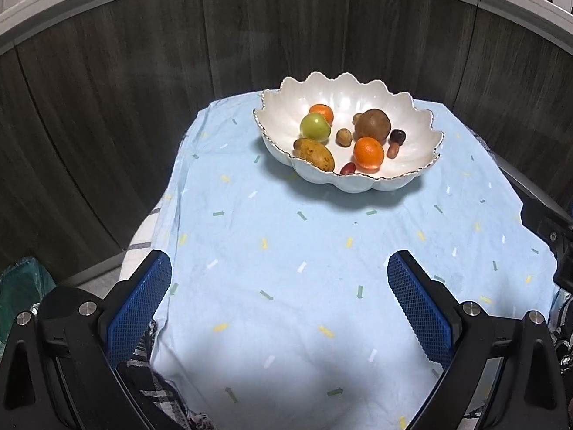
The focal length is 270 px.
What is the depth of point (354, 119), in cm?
45.3
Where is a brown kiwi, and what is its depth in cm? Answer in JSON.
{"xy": [375, 124], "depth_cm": 38.3}
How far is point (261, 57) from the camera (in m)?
0.620
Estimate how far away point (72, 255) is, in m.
0.579
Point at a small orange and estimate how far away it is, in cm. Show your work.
Pixel: (368, 152)
Edge pixels: (353, 146), (383, 160)
Size in the image = sqrt((383 - 353)^2 + (160 - 146)^2) = 33 px
Physical size ≈ 4.6 cm
Distance from the camera = focal length * physical size / size in the image = 270 * 4.6 / 33 = 37.6 cm
